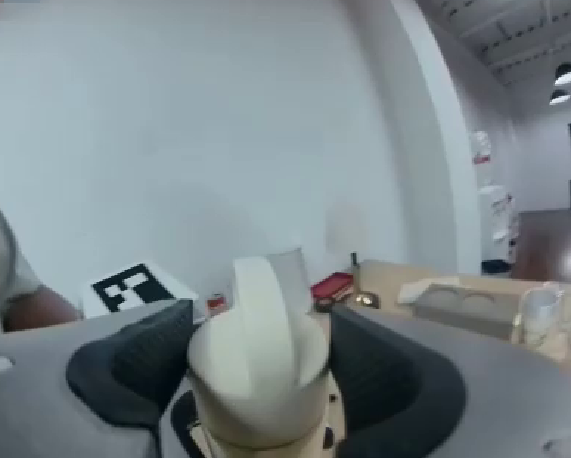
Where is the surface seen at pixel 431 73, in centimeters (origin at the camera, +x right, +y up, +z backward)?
(90.2, 87.9, -102.8)

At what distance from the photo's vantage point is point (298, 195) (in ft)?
2.87

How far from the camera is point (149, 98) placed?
0.58 m

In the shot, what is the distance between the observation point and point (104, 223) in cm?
54.4

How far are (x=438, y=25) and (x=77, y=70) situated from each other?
344.7cm

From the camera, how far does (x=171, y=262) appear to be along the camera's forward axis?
657mm

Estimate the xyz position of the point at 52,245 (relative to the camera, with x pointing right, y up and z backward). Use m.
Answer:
(-0.684, -0.079, -0.465)

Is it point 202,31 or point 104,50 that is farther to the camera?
point 202,31

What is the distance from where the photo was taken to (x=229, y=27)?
683 millimetres

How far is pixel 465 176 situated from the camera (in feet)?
3.90

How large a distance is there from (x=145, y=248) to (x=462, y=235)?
1567mm

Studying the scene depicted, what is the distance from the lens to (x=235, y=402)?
0.227 feet

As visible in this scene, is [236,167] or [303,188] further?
[303,188]

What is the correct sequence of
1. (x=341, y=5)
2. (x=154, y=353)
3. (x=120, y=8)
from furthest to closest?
(x=341, y=5) → (x=120, y=8) → (x=154, y=353)

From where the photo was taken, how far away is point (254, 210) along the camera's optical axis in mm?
787

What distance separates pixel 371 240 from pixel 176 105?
1037 millimetres

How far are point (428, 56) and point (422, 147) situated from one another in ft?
1.97
